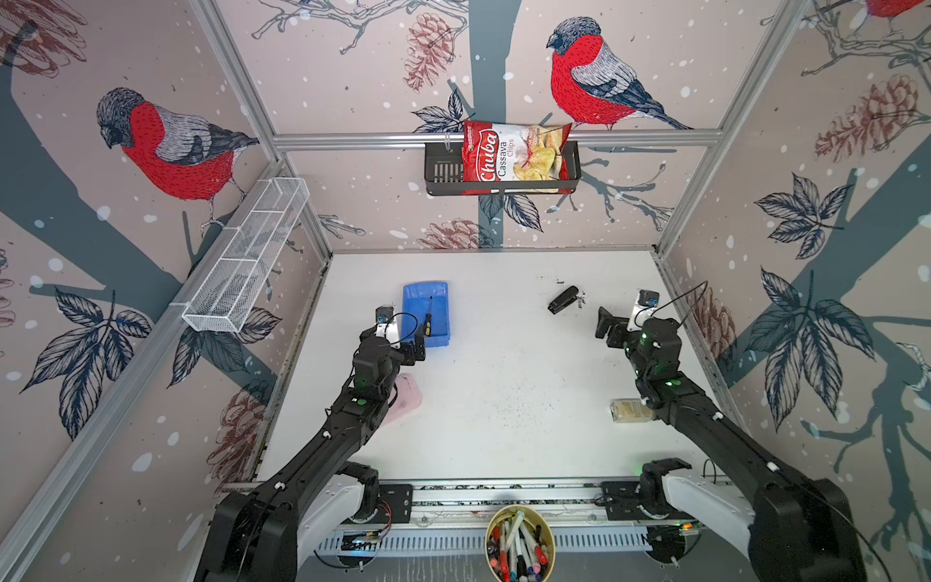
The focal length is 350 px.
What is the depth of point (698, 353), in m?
1.000
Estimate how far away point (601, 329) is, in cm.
78.0
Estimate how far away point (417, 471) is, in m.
0.830
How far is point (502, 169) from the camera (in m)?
0.899
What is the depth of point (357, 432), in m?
0.567
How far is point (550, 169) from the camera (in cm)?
89.0
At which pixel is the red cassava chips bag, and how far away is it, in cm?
(491, 151), 89.0 cm
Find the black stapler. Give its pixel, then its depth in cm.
(568, 297), 106.0 cm
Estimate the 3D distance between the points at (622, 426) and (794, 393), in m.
0.361
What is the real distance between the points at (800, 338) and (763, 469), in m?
0.439
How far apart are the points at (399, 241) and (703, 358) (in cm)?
101.6
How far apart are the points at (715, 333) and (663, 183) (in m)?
0.470
